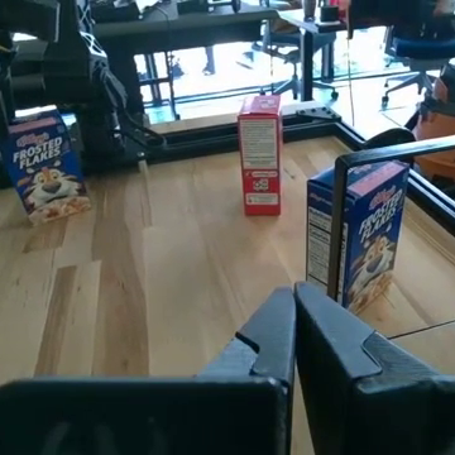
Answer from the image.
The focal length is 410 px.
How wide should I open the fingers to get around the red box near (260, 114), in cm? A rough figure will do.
4 centimetres.

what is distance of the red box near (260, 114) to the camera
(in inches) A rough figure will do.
17 inches.

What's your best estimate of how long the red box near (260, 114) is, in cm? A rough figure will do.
13 centimetres.

